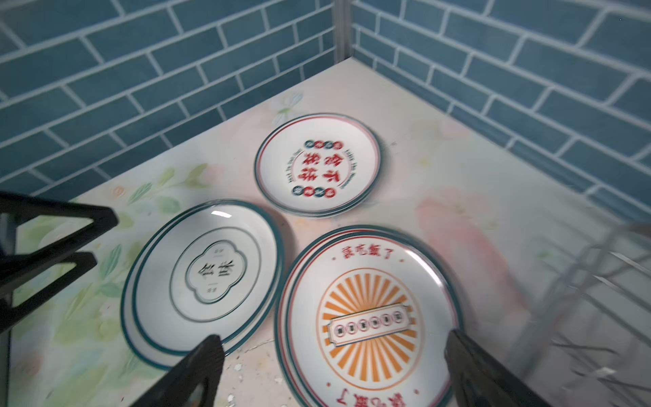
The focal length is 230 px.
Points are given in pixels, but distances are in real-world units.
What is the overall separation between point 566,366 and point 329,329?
24.4cm

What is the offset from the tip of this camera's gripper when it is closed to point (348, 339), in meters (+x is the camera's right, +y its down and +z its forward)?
(0.020, 0.077, 0.152)

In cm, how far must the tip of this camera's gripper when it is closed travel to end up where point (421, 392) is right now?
18.7

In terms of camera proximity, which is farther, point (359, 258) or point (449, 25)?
point (449, 25)

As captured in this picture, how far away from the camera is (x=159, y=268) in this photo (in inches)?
12.03

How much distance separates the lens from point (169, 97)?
433 mm

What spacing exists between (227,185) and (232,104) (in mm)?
229

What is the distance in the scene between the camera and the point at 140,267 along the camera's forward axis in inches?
11.44

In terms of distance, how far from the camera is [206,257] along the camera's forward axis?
32.5 cm

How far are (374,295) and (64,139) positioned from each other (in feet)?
1.792

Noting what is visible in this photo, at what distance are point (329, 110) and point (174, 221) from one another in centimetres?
33.5

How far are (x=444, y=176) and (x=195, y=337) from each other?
403 mm

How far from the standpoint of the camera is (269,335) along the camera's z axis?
0.271 m

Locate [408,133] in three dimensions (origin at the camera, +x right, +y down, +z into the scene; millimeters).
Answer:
(141, -137, 418)

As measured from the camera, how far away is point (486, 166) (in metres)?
0.368

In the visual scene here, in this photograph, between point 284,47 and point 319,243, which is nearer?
point 319,243

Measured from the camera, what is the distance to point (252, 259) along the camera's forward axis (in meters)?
0.315

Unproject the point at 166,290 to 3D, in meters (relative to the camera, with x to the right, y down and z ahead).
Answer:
(-0.214, 0.094, 0.297)

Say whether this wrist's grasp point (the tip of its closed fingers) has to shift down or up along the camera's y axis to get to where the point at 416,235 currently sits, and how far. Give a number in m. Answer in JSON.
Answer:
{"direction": "up", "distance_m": 0.022}

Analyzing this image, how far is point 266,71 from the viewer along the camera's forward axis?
516 mm

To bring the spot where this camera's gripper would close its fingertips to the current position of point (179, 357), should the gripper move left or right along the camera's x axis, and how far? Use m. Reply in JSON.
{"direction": "left", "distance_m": 0.162}

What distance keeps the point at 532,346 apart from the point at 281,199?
343 mm

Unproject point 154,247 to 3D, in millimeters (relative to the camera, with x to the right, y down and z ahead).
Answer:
(-237, 43, 305)

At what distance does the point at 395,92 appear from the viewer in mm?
481

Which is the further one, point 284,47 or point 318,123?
point 284,47

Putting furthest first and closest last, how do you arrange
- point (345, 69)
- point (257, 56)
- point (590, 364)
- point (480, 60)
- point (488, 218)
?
point (345, 69)
point (257, 56)
point (480, 60)
point (488, 218)
point (590, 364)

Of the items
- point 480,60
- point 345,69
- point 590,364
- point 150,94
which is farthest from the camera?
point 345,69
